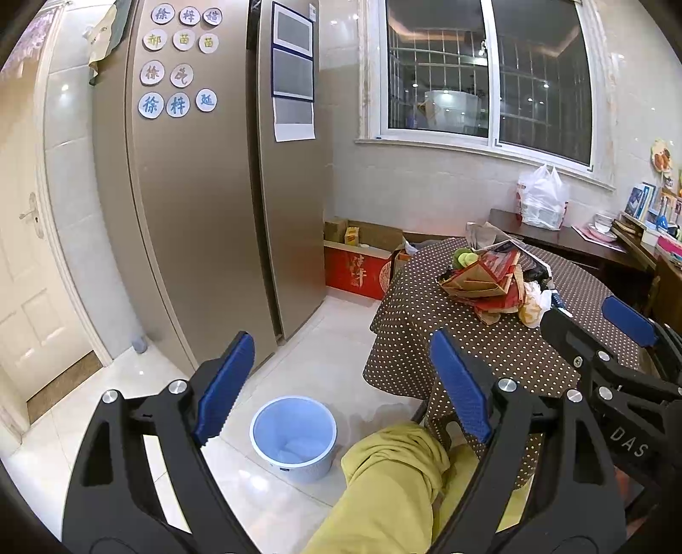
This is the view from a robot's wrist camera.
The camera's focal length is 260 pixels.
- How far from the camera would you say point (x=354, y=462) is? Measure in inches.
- About 15.1in
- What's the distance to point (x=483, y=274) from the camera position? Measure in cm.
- About 34.6cm
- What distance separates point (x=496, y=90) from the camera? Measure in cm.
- About 102.9cm
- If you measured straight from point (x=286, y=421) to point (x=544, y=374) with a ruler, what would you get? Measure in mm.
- About 767mm
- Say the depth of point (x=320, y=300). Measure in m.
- About 1.525m
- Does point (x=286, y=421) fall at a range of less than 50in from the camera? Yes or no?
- Yes
